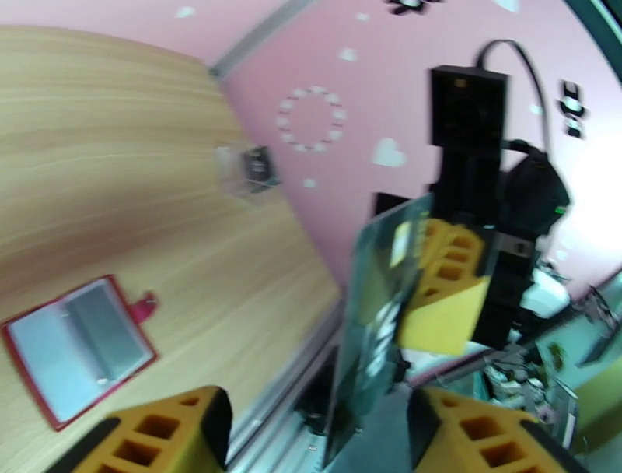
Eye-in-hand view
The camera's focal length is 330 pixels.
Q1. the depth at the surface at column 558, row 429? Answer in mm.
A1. ~500 mm.

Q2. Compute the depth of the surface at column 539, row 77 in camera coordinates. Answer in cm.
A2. ~52.9 cm.

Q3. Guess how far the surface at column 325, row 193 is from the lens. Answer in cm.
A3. ~78.3 cm.

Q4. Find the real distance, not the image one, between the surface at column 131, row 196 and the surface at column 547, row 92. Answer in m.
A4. ~0.840 m.

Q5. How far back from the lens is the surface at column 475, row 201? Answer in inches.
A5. ~6.5 in.

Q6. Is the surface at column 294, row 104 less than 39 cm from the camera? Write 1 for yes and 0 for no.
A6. 0

